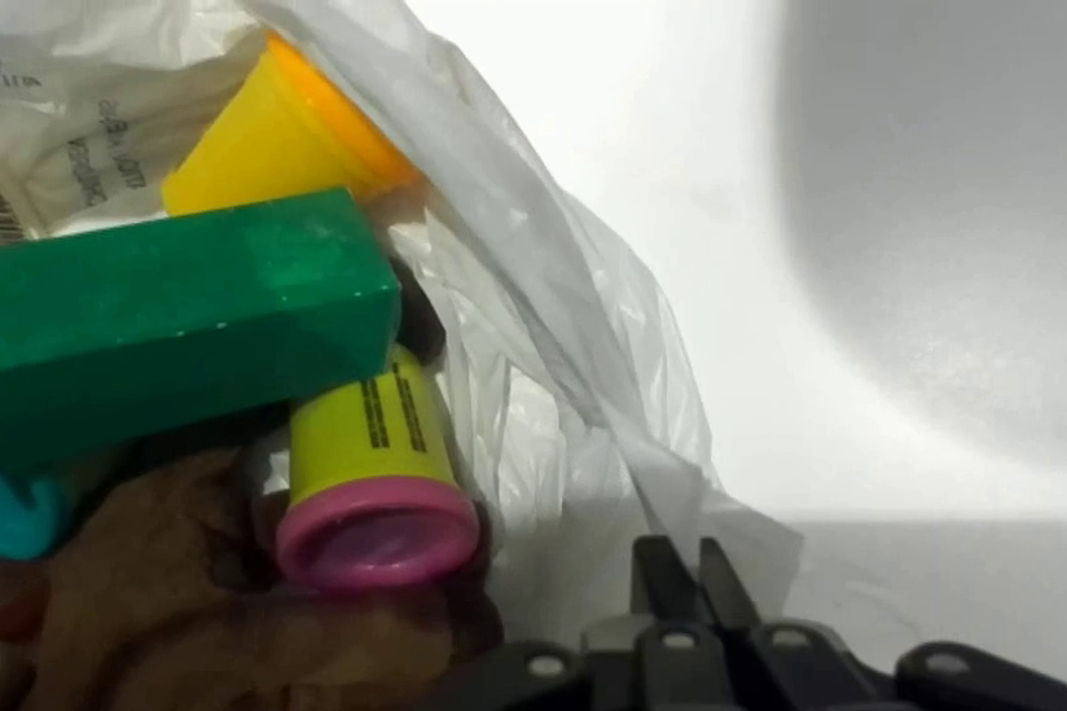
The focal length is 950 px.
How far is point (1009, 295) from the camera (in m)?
0.27
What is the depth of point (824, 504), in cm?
28.6
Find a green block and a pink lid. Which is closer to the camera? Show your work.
Green block: pixel (114, 332), depth: about 19.4 cm
Pink lid: pixel (373, 492), depth: about 22.3 cm
Comparison: 19.4 < 22.3
Answer: green block
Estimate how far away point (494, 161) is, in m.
0.20
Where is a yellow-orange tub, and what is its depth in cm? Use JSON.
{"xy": [284, 137], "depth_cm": 22.4}
